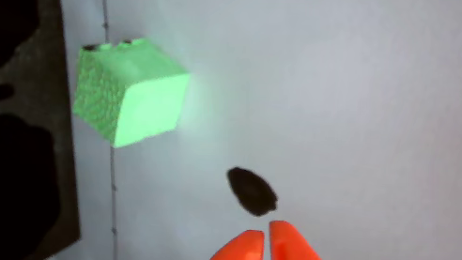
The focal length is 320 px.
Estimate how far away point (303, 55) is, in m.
0.102
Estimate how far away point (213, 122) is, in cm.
12.9
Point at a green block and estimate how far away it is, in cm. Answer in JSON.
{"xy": [131, 88], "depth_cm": 11.4}
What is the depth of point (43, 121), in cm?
18.3
